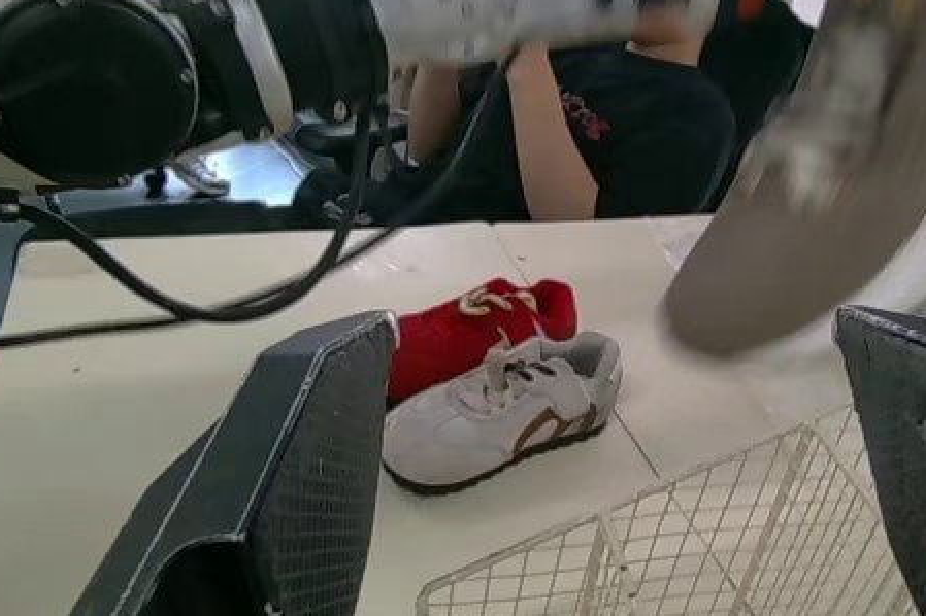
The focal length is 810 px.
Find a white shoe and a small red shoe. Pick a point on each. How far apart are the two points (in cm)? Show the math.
White shoe: at (539, 396), depth: about 49.2 cm
Small red shoe: at (448, 336), depth: about 54.8 cm
Gap across the image: about 7.2 cm
Depth gap = 54.8 - 49.2 = 5.6 cm
Total distance = sqrt(gap across the image^2 + depth gap^2) = sqrt(7.2^2 + 5.6^2) = 9.1 cm
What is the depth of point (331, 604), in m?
0.075
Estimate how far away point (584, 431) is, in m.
0.544
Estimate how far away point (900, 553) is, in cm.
8.4
